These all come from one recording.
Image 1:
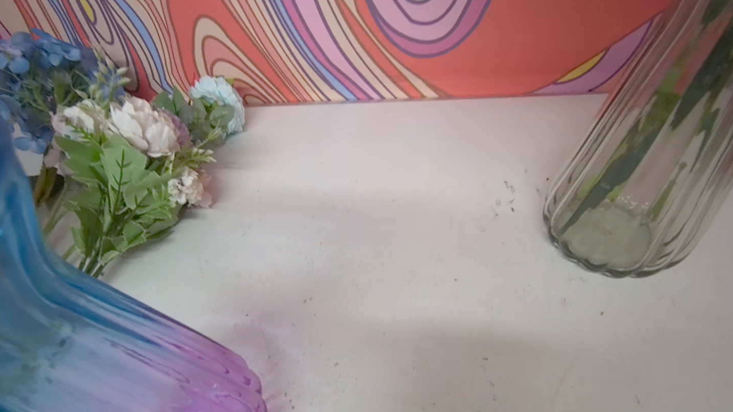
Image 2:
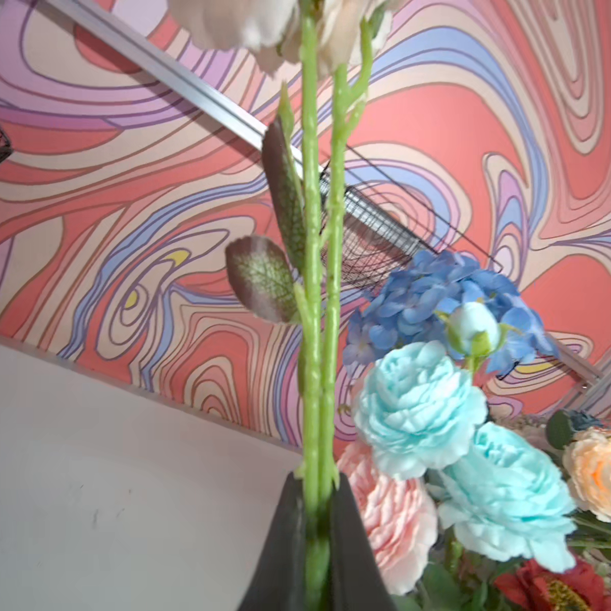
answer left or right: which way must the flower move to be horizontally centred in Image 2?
Left.

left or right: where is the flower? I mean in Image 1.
Left.

